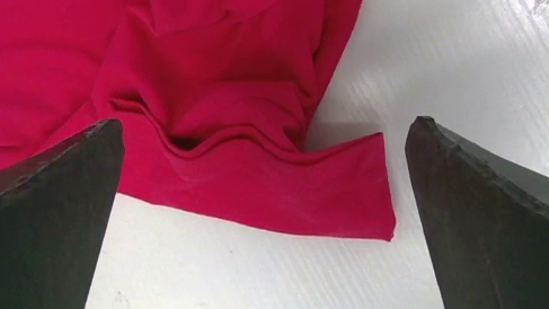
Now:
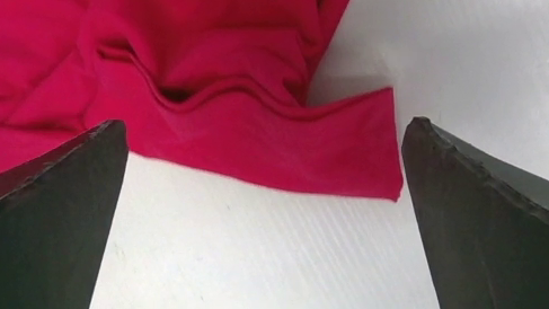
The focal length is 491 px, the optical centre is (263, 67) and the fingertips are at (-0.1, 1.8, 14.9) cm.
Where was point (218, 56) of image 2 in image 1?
[223, 107]
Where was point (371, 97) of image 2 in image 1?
[363, 142]
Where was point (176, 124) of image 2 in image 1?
[183, 170]
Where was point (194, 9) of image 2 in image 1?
[201, 64]
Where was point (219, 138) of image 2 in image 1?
[224, 182]
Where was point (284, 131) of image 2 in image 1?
[285, 175]
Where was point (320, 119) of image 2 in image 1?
[318, 163]
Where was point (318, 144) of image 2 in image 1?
[316, 187]
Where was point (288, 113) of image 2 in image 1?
[288, 158]
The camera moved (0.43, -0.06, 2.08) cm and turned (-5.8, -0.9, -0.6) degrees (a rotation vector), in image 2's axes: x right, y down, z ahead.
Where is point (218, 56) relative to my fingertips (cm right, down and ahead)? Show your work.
Match in image 1: (223, 107)
Lens distortion: small
Without the rotation = (223, 107) rotated by (5.8, 0.9, 0.6) degrees = (231, 57)
Parallax in x = 231 - 218 = 13 px
Pixels from centre = 231 - 263 = -32 px
Depth = (focal length × move right - pixels from centre × move ahead) / parallax = (491 × 0.43 - (-32) × 2.08) / 13 = (211.13 - (-66.56)) / 13 = 277.69 / 13 = 21.4 cm
Right of the camera = (x - centre x) × depth / focal length = (218 - 263) × 21.4 / 491 = -2.0 cm
Down from the camera = (y - centre y) × depth / focal length = (56 - 67) × 21.4 / 491 = -0.5 cm
From the fingertips = (right, down, depth) - fingertips = (-2.0, -0.5, 21.4) - (-0.1, 1.8, 14.9) = (-1.9, -2.3, 6.5) cm
Between the fingers? no
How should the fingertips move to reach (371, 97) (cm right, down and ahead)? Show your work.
Match in image 1: (363, 142)
Lens distortion: small
Without the rotation = (363, 142) rotated by (5.8, 0.9, 0.6) degrees = (369, 93)
Parallax in y = 93 - 97 = -4 px, too small to triangulate
Depth ≈ 20.0 cm
Right of the camera = (x - centre x) × depth / focal length = (371 - 263) × 20.0 / 491 = 4.4 cm
Down from the camera = (y - centre y) × depth / focal length = (97 - 67) × 20.0 / 491 = 1.2 cm
From the fingertips = (right, down, depth) - fingertips = (4.4, 1.2, 20.0) - (-0.1, 1.8, 14.9) = (4.5, -0.6, 5.1) cm
Between the fingers? no
